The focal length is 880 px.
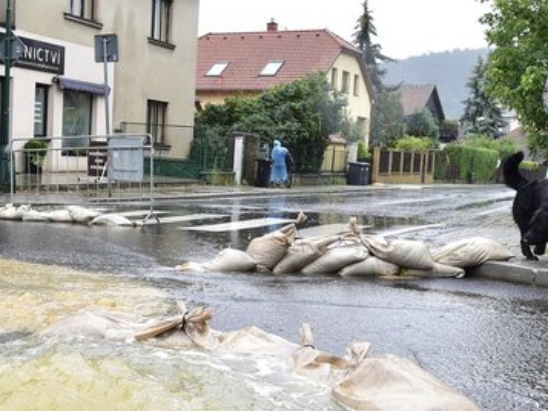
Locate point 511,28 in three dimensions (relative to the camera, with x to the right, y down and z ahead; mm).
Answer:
(4892, -3712, 19781)

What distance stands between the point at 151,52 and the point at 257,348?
76.3ft

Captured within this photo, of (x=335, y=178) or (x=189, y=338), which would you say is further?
(x=335, y=178)

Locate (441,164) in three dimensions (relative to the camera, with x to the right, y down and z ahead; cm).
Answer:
(949, -232, 5371)

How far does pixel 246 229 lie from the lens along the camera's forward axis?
11687 millimetres

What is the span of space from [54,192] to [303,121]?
16202 millimetres

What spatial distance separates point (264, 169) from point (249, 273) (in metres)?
21.9

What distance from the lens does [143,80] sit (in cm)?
2616

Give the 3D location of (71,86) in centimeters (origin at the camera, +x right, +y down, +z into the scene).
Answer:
(-520, -306, 2220)

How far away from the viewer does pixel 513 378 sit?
4163mm

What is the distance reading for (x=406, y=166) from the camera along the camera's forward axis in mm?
49433

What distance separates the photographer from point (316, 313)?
5.55 meters

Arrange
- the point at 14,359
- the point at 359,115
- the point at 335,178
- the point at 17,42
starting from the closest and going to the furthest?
the point at 14,359, the point at 17,42, the point at 335,178, the point at 359,115

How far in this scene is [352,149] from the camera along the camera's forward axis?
145 ft

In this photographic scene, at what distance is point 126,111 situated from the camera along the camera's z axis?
25480 millimetres

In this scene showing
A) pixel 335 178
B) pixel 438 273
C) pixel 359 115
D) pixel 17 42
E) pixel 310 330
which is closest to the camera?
pixel 310 330

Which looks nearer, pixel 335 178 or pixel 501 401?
pixel 501 401

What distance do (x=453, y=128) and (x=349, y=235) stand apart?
78.2 m

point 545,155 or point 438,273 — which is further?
point 545,155

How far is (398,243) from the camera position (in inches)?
293

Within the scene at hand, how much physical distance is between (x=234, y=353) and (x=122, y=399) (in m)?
1.05

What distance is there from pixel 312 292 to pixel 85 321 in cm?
228

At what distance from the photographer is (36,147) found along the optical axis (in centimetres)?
1969
